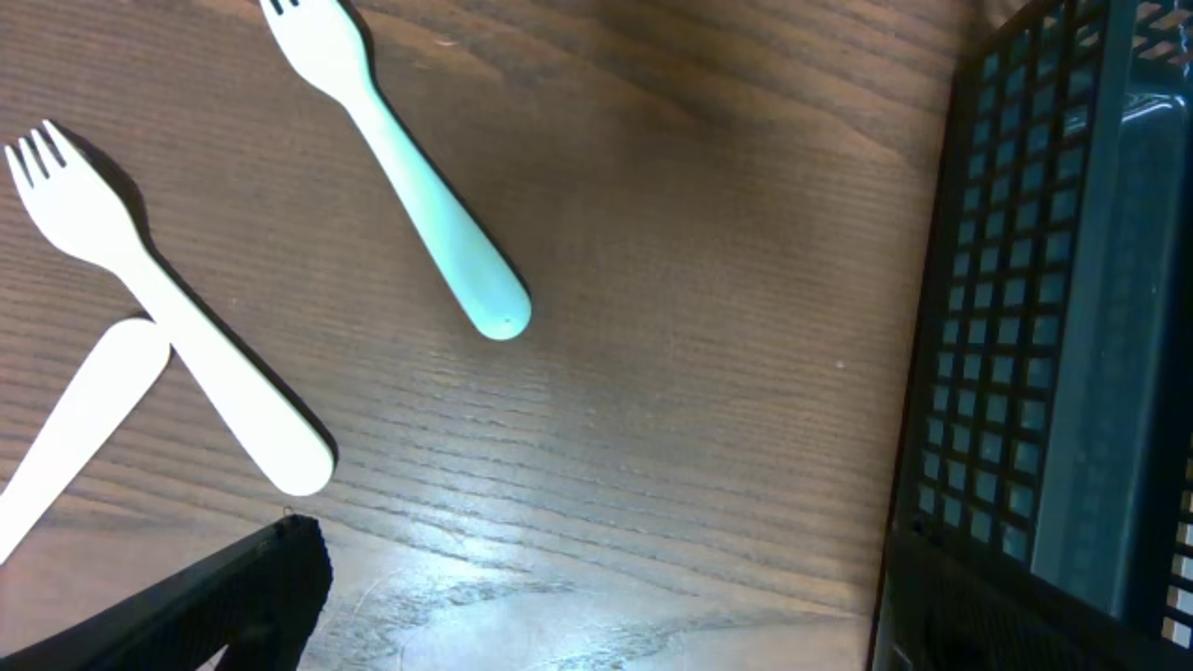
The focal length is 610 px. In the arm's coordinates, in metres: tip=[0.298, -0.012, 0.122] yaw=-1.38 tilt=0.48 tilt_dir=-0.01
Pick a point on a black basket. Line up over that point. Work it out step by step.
Black basket: at (1046, 478)
Where the gripper would land: (561, 431)
Error right in the picture ≈ 0.126 m
Error up in the picture ≈ -0.001 m
Picture right, in the arm's axes = (cos(yaw), sin(yaw)) = (cos(-1.38), sin(-1.38)) = (0.190, -0.982)
Picture up, in the arm's axes = (-sin(yaw), cos(yaw)) = (0.982, 0.190)
Move = error right * picture right + error up * picture up = 0.126 * (0.190, -0.982) + (-0.001) * (0.982, 0.190) = (0.023, -0.124) m
New position = tip + move = (0.298, -0.012) + (0.023, -0.124) = (0.321, -0.136) m
Length of the move = sqrt(0.023^2 + (-0.124)^2) = 0.126 m
Lined up before the move (within 0.02 m)? 0.126 >= 0.02, so no
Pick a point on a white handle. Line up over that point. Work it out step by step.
White handle: at (122, 366)
Where the gripper would land: (561, 431)
Error right in the picture ≈ -0.155 m
Error up in the picture ≈ 0.024 m
Picture right, in the arm's axes = (cos(yaw), sin(yaw)) = (cos(-1.38), sin(-1.38)) = (0.190, -0.982)
Picture up, in the arm's axes = (-sin(yaw), cos(yaw)) = (0.982, 0.190)
Move = error right * picture right + error up * picture up = -0.155 * (0.190, -0.982) + 0.024 * (0.982, 0.190) = (-0.006, 0.157) m
New position = tip + move = (0.298, -0.012) + (-0.006, 0.157) = (0.292, 0.145) m
Length of the move = sqrt((-0.006)^2 + 0.157^2) = 0.157 m
Lined up before the move (within 0.02 m)? 0.157 >= 0.02, so no
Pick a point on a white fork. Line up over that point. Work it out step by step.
White fork: at (77, 207)
Where the gripper would land: (561, 431)
Error right in the picture ≈ -0.167 m
Error up in the picture ≈ 0.078 m
Picture right, in the arm's axes = (cos(yaw), sin(yaw)) = (cos(-1.38), sin(-1.38)) = (0.190, -0.982)
Picture up, in the arm's axes = (-sin(yaw), cos(yaw)) = (0.982, 0.190)
Move = error right * picture right + error up * picture up = -0.167 * (0.190, -0.982) + 0.078 * (0.982, 0.190) = (0.045, 0.179) m
New position = tip + move = (0.298, -0.012) + (0.045, 0.179) = (0.343, 0.167) m
Length of the move = sqrt(0.045^2 + 0.179^2) = 0.185 m
Lined up before the move (within 0.02 m)? 0.185 >= 0.02, so no
